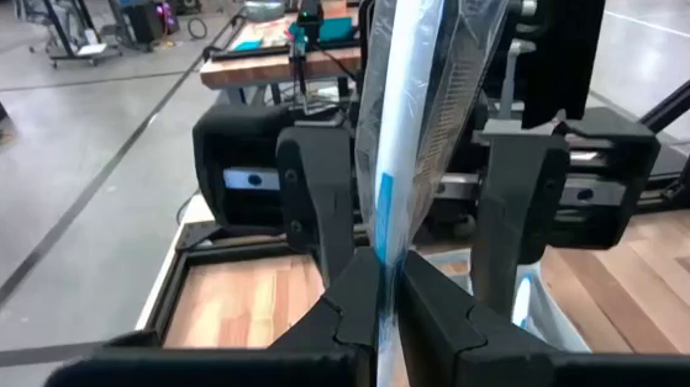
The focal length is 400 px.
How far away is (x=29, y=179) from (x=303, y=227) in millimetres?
3381

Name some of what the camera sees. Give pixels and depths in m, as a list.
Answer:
- wrapped toothbrush [384, 258]: 0.096 m

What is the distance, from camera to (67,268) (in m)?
1.95

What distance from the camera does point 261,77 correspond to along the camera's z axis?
149.8cm

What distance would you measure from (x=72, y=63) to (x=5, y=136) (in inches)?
86.27

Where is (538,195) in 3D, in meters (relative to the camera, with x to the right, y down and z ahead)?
(0.075, 0.001, 0.152)

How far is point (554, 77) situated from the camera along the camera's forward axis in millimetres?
1716

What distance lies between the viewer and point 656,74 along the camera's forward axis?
304.3cm

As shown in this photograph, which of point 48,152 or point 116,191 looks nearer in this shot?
point 116,191

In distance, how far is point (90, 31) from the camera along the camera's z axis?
16.895 ft

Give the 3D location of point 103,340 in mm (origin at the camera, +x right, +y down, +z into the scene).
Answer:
(-945, 577, 1549)

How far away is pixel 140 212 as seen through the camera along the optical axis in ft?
7.54

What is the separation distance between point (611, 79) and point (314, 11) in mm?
2763

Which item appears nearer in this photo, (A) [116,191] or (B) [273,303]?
(B) [273,303]

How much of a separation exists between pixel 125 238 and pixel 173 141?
1.20m

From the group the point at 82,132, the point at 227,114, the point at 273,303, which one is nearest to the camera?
the point at 227,114

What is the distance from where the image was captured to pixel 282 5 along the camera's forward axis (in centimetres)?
213.0

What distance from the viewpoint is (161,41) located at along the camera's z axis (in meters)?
5.56
